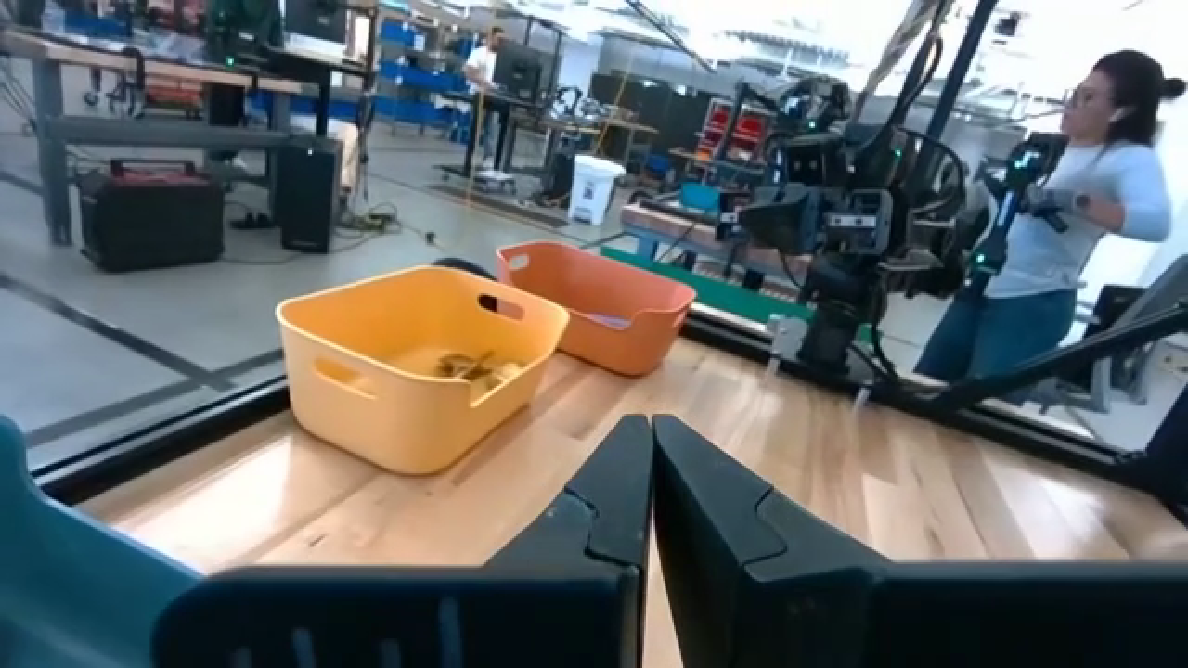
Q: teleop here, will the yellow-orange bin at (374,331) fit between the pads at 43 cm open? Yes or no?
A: Yes.
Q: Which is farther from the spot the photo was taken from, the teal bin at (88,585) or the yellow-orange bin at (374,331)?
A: The yellow-orange bin.
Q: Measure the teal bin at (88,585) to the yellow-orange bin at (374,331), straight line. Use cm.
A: 27 cm.
